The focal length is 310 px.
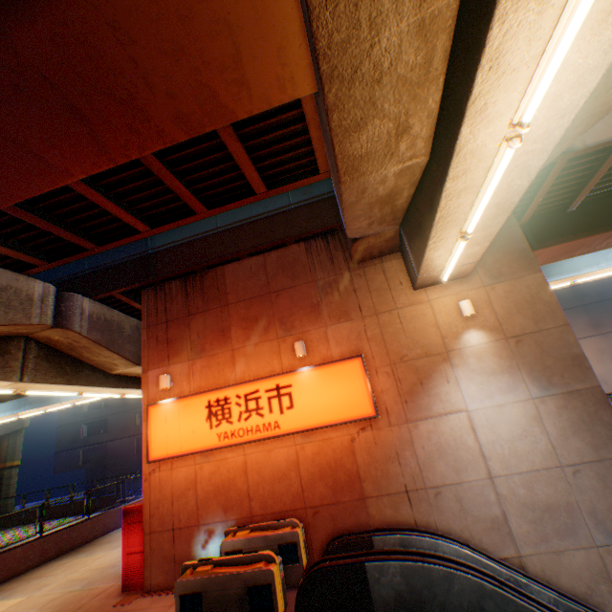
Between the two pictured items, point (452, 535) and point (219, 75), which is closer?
point (219, 75)

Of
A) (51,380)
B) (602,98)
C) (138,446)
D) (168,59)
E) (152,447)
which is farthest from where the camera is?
(138,446)

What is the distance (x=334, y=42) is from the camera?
3.10 meters

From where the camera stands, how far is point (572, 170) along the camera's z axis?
33.5 ft

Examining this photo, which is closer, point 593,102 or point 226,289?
point 593,102

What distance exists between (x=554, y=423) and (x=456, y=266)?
14.0 ft

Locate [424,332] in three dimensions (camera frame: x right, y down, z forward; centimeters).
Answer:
(325, 72, 841)

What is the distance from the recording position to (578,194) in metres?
11.1

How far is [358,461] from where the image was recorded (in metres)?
7.84

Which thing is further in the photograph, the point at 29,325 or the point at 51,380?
the point at 51,380

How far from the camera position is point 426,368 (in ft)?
26.7

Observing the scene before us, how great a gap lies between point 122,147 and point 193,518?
353 inches

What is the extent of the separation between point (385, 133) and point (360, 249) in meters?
4.78

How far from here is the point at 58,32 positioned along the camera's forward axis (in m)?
3.26

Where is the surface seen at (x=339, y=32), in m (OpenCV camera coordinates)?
(0.34, -2.70, 3.03)

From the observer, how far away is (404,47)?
3271mm

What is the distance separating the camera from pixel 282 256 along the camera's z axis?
10.1 meters

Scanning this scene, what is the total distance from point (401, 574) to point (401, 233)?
728 centimetres

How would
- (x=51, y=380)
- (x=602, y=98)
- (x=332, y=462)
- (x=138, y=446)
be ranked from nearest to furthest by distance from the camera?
1. (x=602, y=98)
2. (x=332, y=462)
3. (x=51, y=380)
4. (x=138, y=446)

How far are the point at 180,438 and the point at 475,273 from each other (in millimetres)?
9667

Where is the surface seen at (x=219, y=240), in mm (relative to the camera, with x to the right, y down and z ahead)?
(-3120, -2361, 11031)

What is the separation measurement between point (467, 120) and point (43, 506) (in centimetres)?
1981

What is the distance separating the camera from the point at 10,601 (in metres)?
9.27
